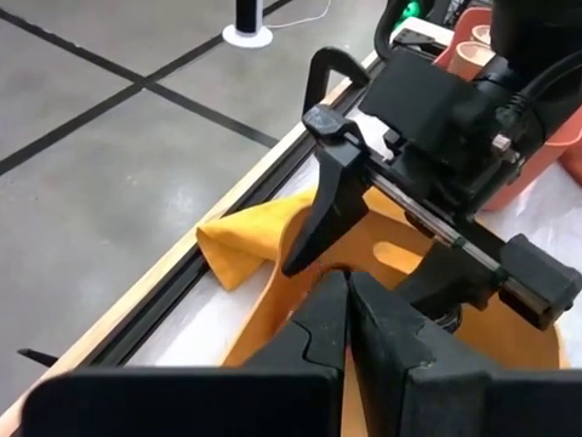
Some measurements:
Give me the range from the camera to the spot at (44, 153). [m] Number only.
1.64

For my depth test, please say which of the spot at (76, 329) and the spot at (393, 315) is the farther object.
spot at (76, 329)

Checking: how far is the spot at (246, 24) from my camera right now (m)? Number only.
2.25

